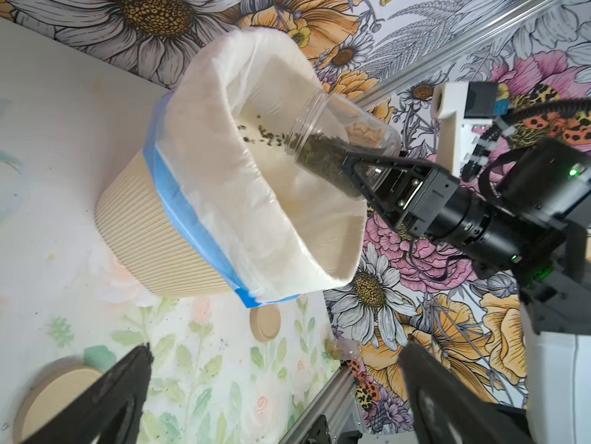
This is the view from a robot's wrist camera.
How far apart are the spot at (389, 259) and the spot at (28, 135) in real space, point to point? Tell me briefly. About 81.0 cm.
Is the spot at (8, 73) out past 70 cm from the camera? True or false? false
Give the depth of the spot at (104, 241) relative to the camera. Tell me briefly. Around 34.7 cm.
